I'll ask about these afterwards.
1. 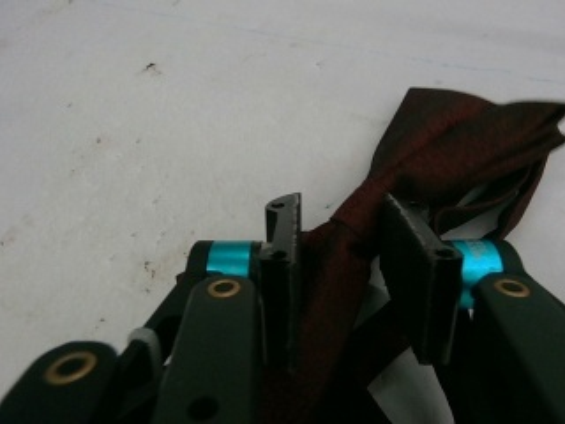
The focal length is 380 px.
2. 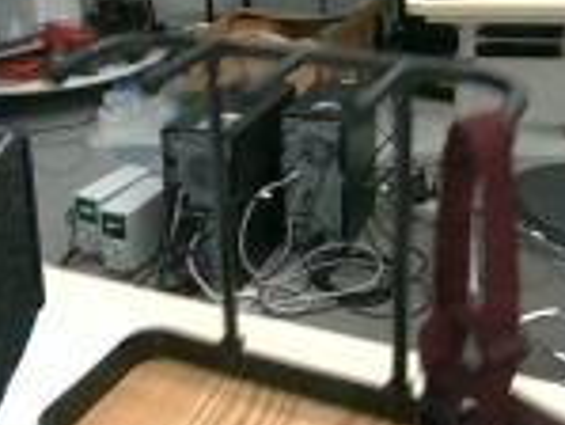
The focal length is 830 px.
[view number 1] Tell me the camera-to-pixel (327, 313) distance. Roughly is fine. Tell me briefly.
Its depth is about 3 in.
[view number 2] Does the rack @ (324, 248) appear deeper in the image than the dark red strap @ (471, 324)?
yes
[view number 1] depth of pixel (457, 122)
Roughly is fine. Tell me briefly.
Estimated at 4 in.
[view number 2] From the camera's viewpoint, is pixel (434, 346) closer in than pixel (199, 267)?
yes
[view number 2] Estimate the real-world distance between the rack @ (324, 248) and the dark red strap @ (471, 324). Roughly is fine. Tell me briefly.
It's about 67 in.
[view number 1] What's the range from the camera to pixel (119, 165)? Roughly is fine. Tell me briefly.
Approximately 6 in.
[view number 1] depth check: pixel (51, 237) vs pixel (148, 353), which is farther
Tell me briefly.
It's pixel (51, 237).
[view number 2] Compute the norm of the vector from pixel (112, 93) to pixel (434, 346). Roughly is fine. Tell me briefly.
Somewhere around 115 in.
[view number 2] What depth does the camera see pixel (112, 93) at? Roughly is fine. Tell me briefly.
I'd estimate 122 in.
